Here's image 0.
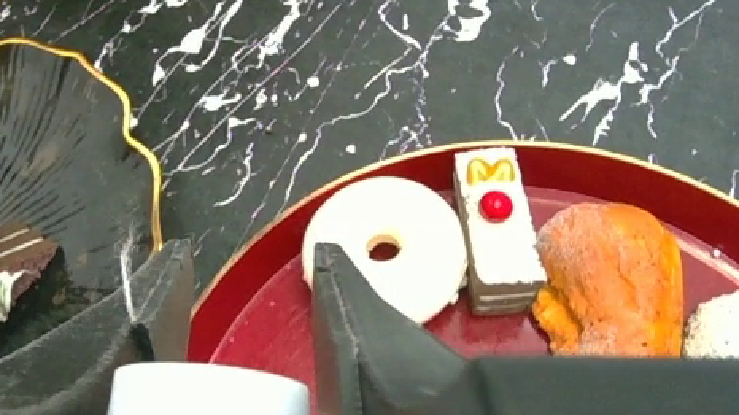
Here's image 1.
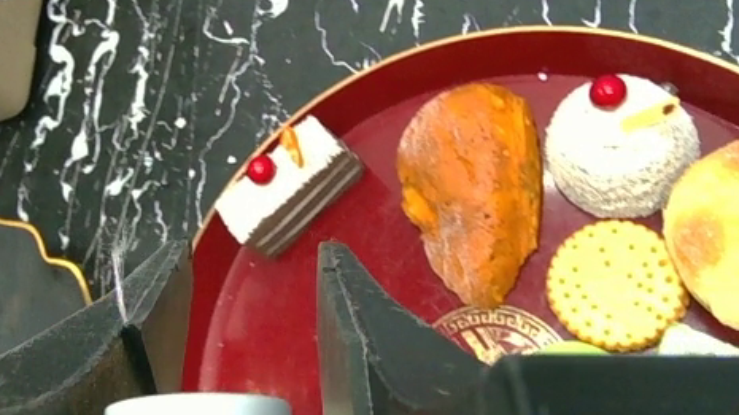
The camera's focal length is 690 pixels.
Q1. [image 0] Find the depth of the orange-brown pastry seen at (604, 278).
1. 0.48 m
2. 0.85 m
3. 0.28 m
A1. 3.

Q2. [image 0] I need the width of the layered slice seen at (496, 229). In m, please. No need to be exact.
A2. 0.03 m.

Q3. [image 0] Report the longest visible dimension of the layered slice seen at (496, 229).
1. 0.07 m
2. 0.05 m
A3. 1.

